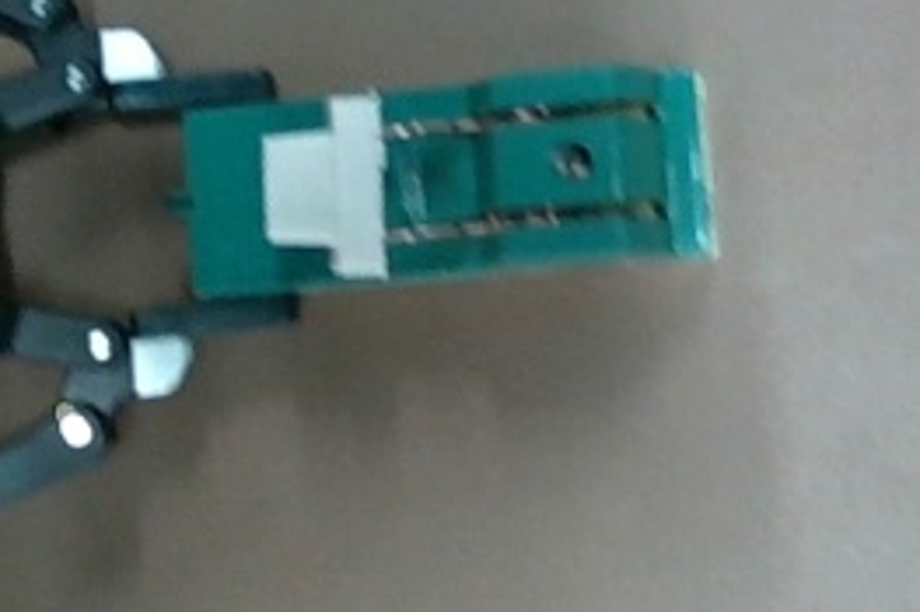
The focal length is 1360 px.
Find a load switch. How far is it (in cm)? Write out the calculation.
Pixel: (529, 180)
Edges: (180, 210), (709, 155)
Apparent span = sqrt((709 - 180)^2 + (210 - 155)^2) = 532 px
Real span ≈ 12.1 cm
Depth = focal length * real span / apparent span = 1360 * 12.1 / 532 = 30.9 cm
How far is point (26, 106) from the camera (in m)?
0.30
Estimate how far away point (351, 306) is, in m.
0.33
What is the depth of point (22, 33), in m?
0.30
